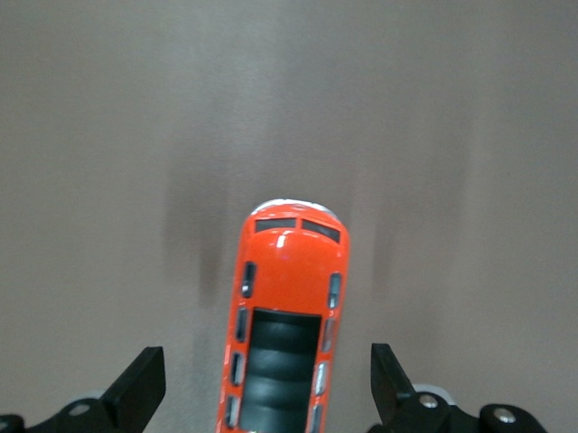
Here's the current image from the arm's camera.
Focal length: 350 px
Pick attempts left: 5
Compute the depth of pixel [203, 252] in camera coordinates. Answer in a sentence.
By my estimate, pixel [203, 252] is 183 millimeters from the camera.
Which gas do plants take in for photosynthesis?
Carbon dioxide
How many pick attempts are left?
There are 5 pick attempts left.
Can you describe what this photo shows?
An orange toy van with a dark open section in its roof sits on a plain, smooth grey surface, seen from above. Two black gripper fingers reach in from the bottom left and bottom right, on either side of the toy.
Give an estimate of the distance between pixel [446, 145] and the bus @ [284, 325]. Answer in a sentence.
Going straight from pixel [446, 145] to the bus @ [284, 325] covers 126 millimeters.
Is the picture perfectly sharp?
No, it looks slightly soft and blurry.
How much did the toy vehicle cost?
I can't tell its price from a photo.
